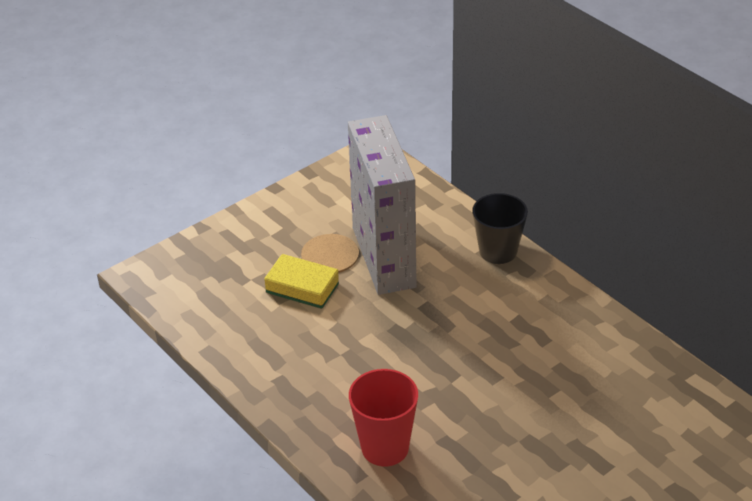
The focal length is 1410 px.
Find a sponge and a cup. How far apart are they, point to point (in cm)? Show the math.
Sponge: pixel (301, 281), depth: about 202.5 cm
Cup: pixel (499, 226), depth: about 211.1 cm
Gap across the image: about 30.1 cm
Depth gap = 211.1 - 202.5 = 8.6 cm
Distance = sqrt(gap across the image^2 + depth gap^2) = sqrt(30.1^2 + 8.6^2) = 31.3 cm
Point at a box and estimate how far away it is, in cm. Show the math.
Position in the image: (383, 203)
Edges: (379, 116), (388, 292)
Apparent size = sqrt((388 - 379)^2 + (292 - 116)^2) = 176 px
True size: about 25.3 cm
Distance from the camera = focal length * true size / apparent size = 1410 * 25.3 / 176 = 202.7 cm
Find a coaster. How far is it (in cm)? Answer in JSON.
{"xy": [331, 251], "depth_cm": 210.9}
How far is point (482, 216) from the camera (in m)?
2.090
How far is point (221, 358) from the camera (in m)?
1.955
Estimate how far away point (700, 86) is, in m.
1.954
